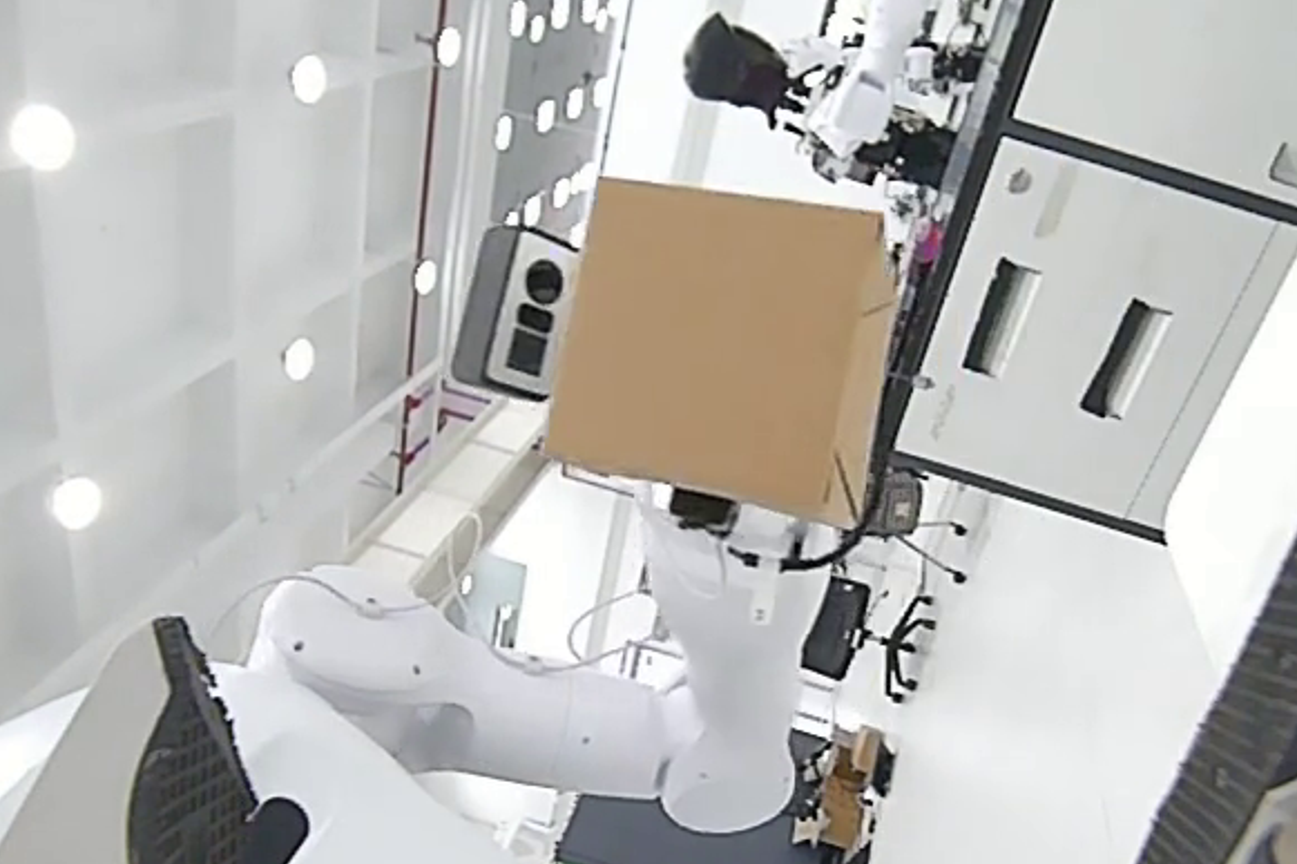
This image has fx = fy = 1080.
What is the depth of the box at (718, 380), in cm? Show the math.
Real size ≈ 8.0 cm
Edge pixels: (701, 490), (749, 197)
Size in pixels = √((749 - 701)² + (490 - 197)²) = 297 px
Depth = focal length · real size / size in pixels = 1080 · 8.0 / 297 = 29.1 cm
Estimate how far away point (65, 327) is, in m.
4.38
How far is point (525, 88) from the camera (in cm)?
650.0
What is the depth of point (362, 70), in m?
5.53
